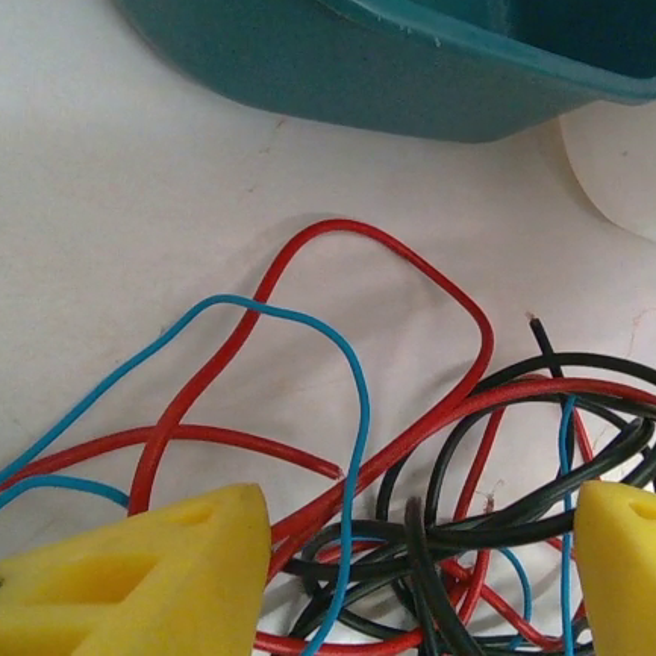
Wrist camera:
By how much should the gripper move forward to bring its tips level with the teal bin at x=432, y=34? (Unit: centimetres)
4.5 centimetres
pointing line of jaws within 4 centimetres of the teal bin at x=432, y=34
no
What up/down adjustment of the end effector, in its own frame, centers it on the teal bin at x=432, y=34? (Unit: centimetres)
6.7 centimetres up
